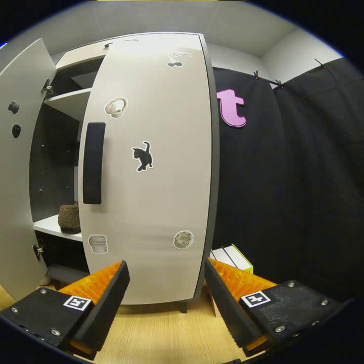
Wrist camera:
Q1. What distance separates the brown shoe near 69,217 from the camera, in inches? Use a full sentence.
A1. The brown shoe near 69,217 lies at roughly 12.7 in from the camera.

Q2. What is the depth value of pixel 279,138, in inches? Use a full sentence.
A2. From the lens, pixel 279,138 is about 34.1 in away.

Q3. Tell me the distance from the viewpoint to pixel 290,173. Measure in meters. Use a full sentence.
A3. Pixel 290,173 lies at roughly 0.839 m from the camera.

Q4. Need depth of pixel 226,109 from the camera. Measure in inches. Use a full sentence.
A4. The depth of pixel 226,109 is 34.6 in.

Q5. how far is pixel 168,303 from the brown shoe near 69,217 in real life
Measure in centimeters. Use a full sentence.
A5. A string stretched from the brown shoe near 69,217 to pixel 168,303 would measure 47.4 cm.

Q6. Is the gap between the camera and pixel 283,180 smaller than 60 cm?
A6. nope

